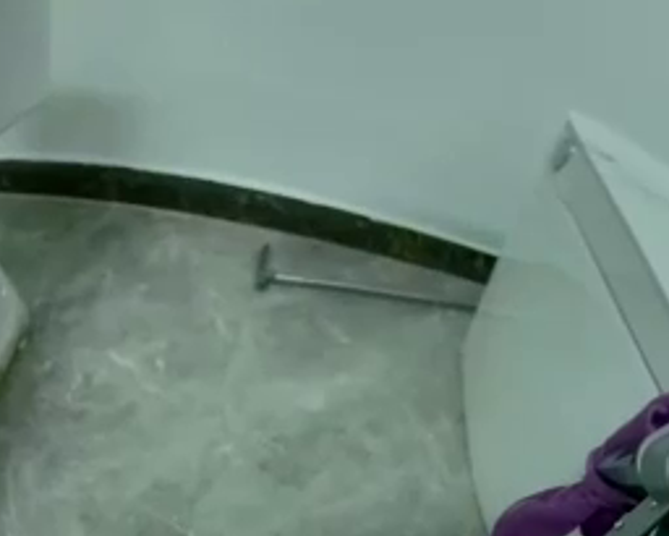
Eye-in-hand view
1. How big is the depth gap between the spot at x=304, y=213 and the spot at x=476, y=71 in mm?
259
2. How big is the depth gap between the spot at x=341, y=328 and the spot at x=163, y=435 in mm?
225
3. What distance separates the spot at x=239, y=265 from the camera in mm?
968
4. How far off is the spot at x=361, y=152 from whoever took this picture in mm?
938
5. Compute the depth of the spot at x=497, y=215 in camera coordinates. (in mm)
963
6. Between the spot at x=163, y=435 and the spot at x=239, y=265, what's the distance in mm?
423
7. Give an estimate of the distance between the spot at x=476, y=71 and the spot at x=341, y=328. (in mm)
583
